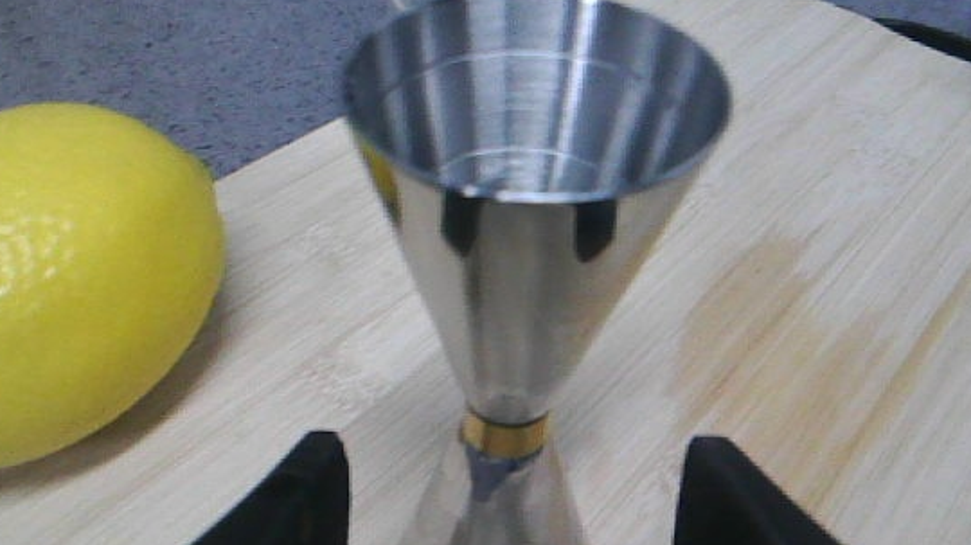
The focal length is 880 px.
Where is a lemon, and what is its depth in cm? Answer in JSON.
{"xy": [85, 234], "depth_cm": 17.2}
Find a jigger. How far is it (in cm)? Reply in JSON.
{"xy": [533, 125], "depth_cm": 12.2}
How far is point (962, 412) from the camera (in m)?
0.219
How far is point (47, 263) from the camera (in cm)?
16.7
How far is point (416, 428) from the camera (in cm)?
20.9
